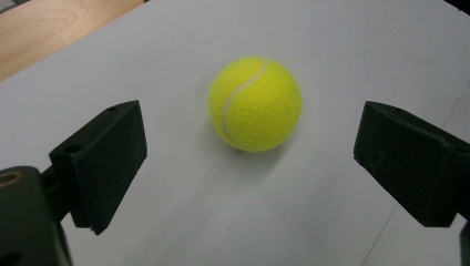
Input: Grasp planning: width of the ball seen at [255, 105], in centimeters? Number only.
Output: 6.2
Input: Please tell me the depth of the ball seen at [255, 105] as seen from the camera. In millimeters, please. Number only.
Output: 144
